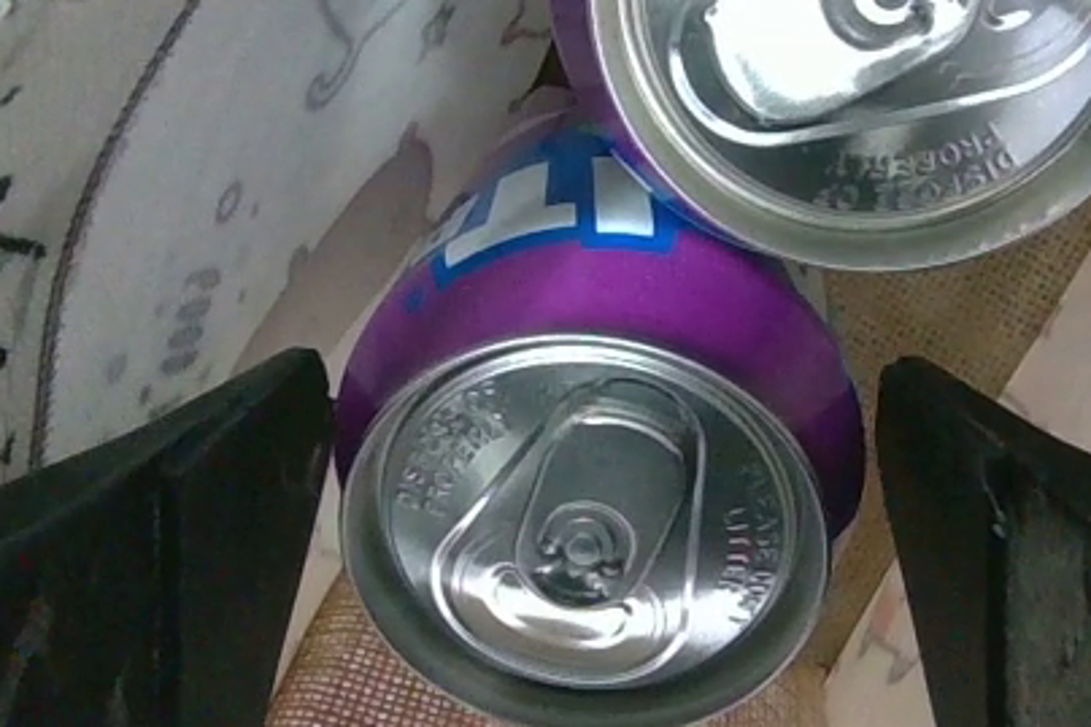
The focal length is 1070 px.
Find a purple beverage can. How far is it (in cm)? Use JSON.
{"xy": [603, 425], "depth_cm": 11.0}
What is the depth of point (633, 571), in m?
0.115
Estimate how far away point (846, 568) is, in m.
0.243
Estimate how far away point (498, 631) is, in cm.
11.9
